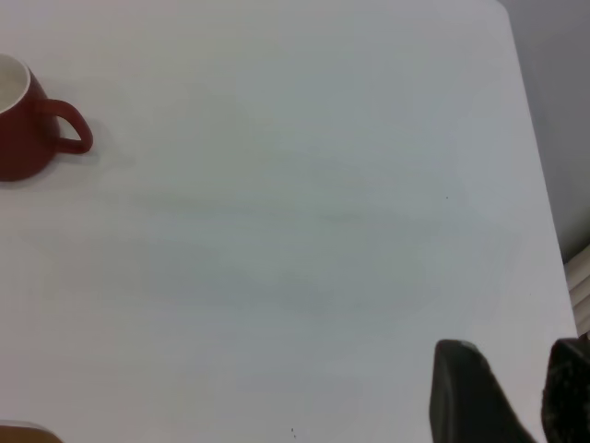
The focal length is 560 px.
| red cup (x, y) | 23,138 |
